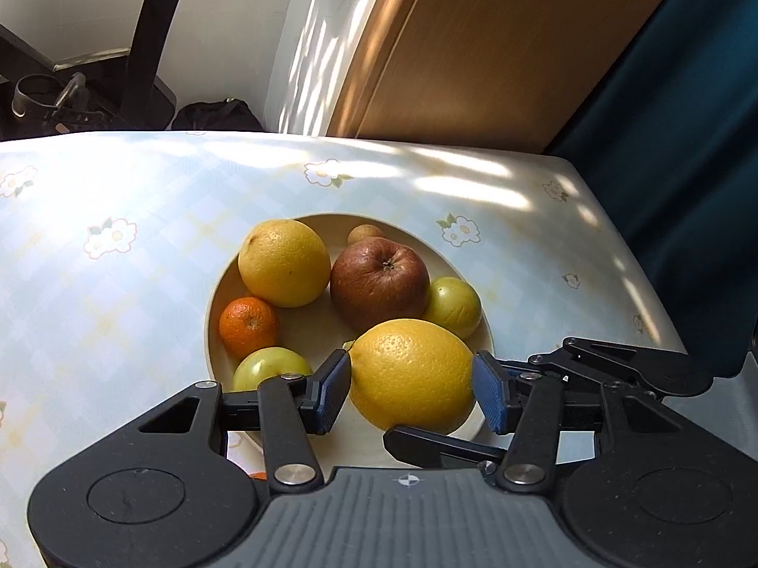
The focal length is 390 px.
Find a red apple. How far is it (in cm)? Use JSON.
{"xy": [377, 278], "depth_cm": 23.6}
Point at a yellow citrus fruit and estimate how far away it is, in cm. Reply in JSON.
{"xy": [281, 261], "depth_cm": 21.9}
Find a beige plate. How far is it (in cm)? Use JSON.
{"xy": [354, 442], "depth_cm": 22.5}
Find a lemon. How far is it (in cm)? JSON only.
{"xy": [412, 369], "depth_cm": 14.9}
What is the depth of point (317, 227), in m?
0.28
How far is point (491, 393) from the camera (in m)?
0.12
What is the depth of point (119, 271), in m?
0.22
